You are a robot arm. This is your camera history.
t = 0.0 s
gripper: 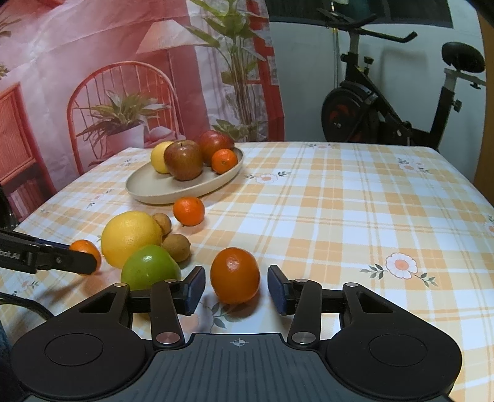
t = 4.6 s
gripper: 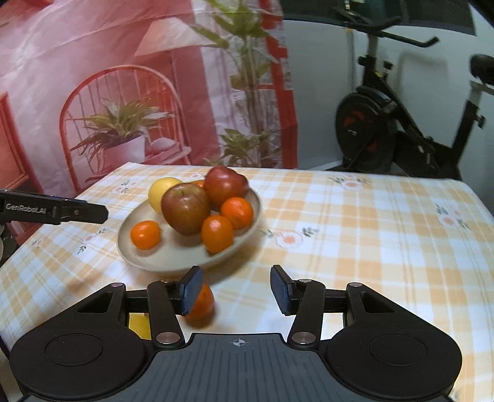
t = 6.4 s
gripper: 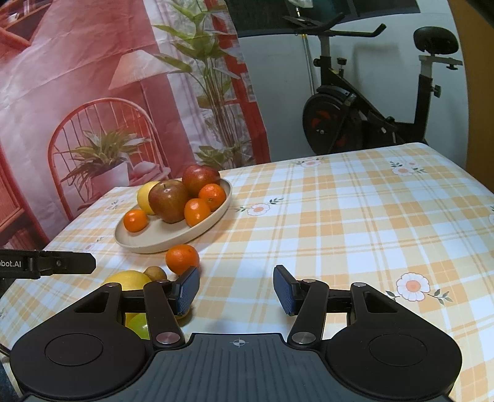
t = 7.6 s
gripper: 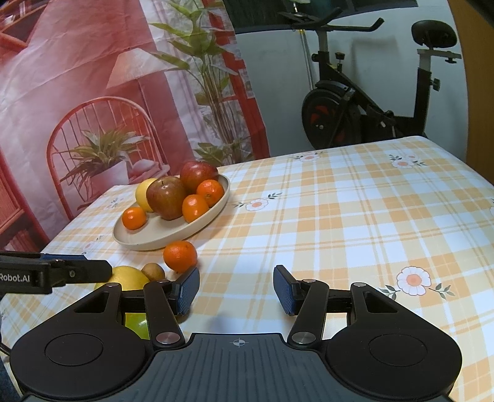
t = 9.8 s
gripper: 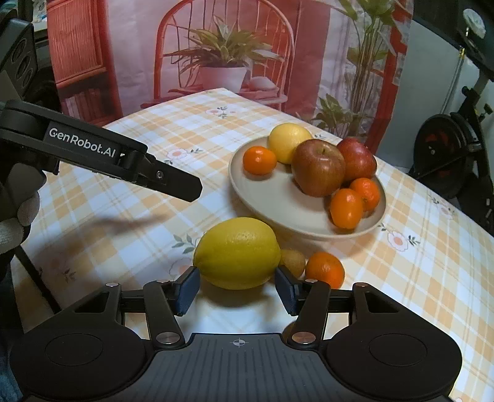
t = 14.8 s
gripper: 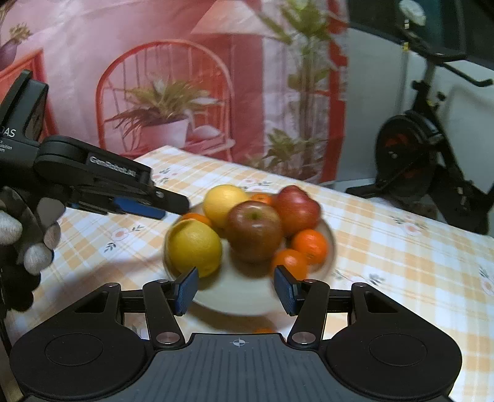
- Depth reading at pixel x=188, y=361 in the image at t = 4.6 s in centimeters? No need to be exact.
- 5 cm
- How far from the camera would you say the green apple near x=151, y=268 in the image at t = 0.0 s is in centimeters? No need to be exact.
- 14 cm
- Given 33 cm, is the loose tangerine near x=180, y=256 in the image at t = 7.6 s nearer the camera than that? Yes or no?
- yes
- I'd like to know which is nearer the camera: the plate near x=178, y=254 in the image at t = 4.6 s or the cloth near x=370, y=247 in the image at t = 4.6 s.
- the cloth
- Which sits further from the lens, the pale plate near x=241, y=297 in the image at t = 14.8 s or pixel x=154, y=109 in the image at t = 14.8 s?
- pixel x=154, y=109 in the image at t = 14.8 s
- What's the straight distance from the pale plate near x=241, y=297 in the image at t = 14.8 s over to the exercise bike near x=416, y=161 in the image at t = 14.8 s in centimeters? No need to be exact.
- 117 cm
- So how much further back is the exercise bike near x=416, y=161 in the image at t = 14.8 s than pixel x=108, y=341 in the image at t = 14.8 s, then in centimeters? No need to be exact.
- 83 cm
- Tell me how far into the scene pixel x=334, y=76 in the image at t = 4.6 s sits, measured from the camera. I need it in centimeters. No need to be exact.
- 118 cm
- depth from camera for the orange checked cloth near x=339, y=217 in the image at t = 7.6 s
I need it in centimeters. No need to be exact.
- 23 cm
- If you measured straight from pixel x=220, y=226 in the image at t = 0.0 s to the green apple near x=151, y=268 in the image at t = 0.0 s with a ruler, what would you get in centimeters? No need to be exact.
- 12 cm
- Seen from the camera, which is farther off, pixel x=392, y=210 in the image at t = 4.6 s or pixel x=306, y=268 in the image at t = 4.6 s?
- pixel x=392, y=210 in the image at t = 4.6 s
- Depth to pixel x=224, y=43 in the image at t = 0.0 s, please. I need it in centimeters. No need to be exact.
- 73 cm
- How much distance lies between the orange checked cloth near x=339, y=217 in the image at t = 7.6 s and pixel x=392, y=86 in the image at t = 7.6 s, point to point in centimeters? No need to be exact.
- 124 cm
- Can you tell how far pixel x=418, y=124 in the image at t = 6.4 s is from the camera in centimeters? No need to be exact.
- 69 cm
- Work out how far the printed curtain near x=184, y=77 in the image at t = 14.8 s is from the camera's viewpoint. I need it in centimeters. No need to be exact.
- 56 cm
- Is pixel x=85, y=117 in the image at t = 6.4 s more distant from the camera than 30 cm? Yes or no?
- yes
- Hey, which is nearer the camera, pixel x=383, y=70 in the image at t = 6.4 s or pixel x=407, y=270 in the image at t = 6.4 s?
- pixel x=407, y=270 in the image at t = 6.4 s
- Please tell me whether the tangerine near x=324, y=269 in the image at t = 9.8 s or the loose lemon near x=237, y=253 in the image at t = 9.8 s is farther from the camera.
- the tangerine
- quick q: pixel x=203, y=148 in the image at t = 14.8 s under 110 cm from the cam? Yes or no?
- yes
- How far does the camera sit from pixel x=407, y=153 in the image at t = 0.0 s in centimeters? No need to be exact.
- 34 cm
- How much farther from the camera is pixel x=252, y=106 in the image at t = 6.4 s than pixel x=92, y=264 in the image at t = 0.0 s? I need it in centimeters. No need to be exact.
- 80 cm
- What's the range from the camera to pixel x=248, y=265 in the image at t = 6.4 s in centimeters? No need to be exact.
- 23 cm
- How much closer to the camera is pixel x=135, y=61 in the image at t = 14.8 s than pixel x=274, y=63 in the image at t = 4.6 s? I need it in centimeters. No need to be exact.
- 29 cm
